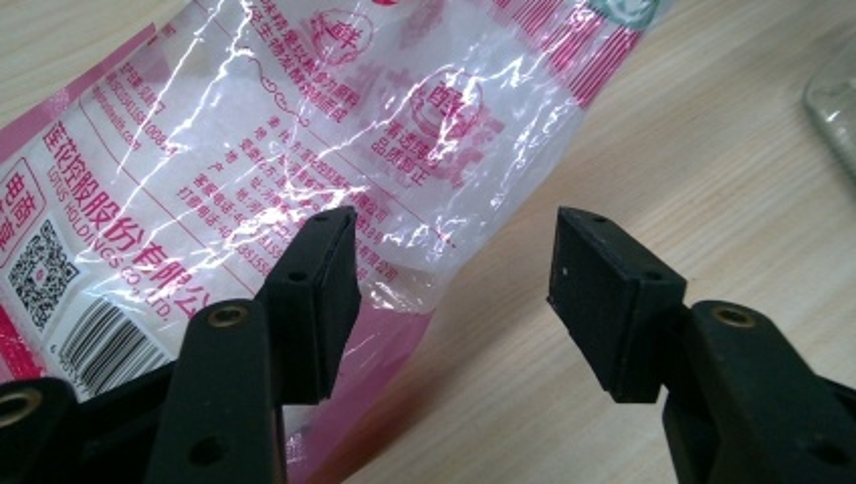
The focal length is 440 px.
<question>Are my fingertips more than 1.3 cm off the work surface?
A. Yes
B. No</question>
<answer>A.</answer>
